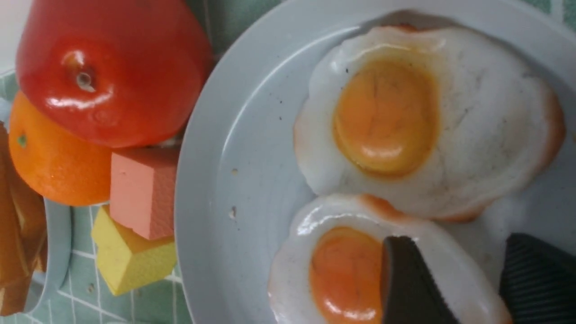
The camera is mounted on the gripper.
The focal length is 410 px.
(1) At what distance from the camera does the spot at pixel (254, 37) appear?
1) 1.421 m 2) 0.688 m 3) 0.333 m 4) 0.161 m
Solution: 4) 0.161 m
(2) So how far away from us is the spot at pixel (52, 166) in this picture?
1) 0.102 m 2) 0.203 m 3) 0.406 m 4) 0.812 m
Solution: 2) 0.203 m
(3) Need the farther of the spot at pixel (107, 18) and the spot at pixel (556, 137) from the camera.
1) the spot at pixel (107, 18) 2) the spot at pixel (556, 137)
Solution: 1) the spot at pixel (107, 18)
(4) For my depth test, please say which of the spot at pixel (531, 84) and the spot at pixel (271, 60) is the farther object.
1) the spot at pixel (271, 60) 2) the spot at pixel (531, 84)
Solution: 1) the spot at pixel (271, 60)
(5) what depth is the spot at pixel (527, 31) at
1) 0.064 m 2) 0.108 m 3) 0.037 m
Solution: 2) 0.108 m
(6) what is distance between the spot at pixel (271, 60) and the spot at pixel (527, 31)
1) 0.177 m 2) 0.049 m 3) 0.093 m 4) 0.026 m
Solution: 3) 0.093 m
